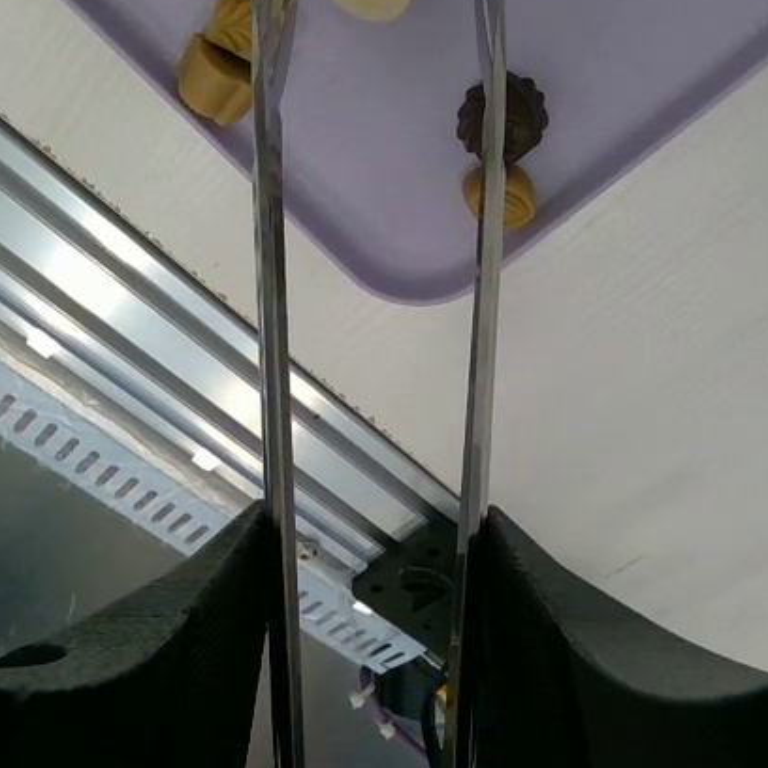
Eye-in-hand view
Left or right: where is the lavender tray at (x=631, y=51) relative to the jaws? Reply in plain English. Right.
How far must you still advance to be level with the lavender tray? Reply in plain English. 16.0 cm or so.
